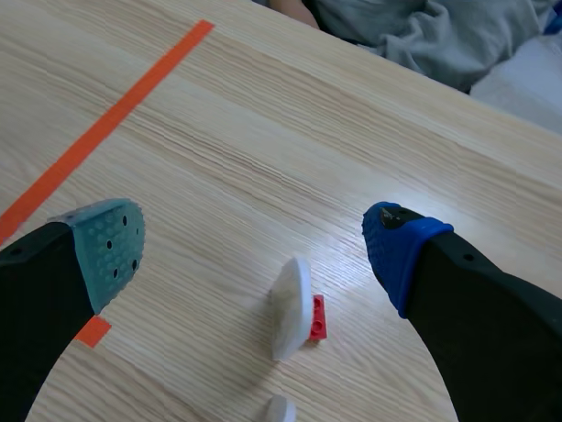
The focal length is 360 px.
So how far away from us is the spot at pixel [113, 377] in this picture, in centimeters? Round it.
Depth: 26 centimeters.
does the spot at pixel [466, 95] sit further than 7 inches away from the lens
yes
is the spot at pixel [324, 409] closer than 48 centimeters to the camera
yes
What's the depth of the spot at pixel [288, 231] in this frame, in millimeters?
Looks like 318 millimeters.
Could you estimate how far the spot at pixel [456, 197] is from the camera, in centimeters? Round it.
About 35 centimeters from the camera.
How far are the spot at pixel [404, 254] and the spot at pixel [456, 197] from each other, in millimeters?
286 millimeters or so.
